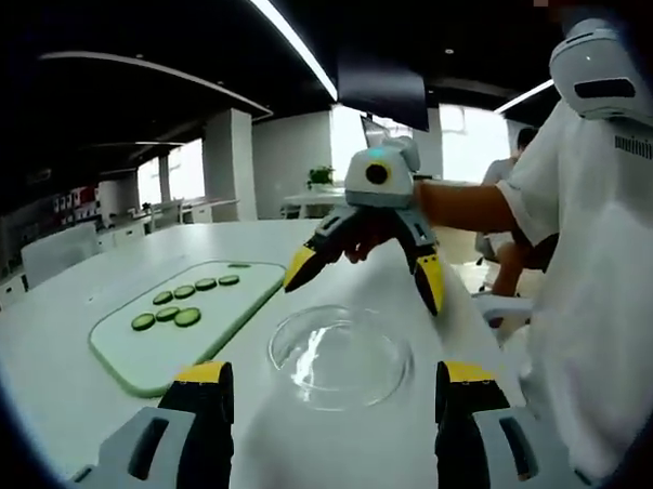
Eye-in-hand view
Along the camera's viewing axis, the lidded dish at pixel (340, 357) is 16.6 cm out.
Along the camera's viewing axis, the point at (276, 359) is 16.5 cm out.
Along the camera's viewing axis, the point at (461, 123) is 381.1 cm out.
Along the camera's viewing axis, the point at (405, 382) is 13.2 cm out.
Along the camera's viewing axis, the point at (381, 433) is 9.5 cm out.
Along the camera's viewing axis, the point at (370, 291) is 27.2 cm out.
